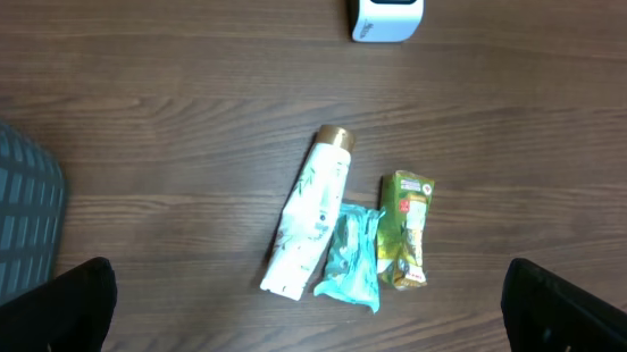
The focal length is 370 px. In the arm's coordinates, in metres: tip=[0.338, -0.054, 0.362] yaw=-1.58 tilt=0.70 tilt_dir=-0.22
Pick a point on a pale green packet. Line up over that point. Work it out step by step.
Pale green packet: at (350, 284)
Where the gripper would land: (247, 242)
Offset right in the image ≈ 0.118 m
Offset up in the image ≈ -0.045 m
Image right, in the arm's axes = (cos(yaw), sin(yaw)) = (cos(-1.58), sin(-1.58)) = (-0.009, -1.000)
Image up, in the arm's axes = (-sin(yaw), cos(yaw)) = (1.000, -0.009)
Move = offset right × image right + offset up × image up = 0.118 × (-0.009, -1.000) + (-0.045) × (1.000, -0.009) = (-0.046, -0.118) m
New position = tip + move = (0.338, -0.054) + (-0.046, -0.118) = (0.292, -0.172) m
Length of the move = √((-0.046)² + (-0.118)²) = 0.127 m
Lined up before moving (within 0.02 m)? 0.127 ≥ 0.02, so no
